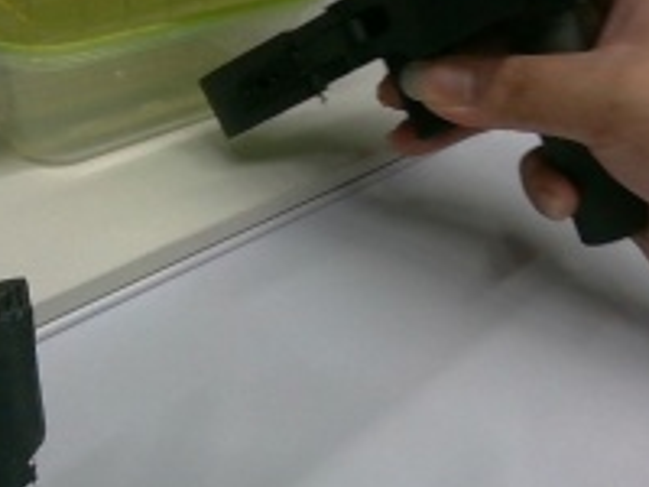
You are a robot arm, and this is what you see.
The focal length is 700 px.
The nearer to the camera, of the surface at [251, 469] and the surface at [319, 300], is the surface at [251, 469].
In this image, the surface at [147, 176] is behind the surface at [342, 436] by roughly 6.2 centimeters.
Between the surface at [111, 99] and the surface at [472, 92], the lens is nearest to the surface at [472, 92].
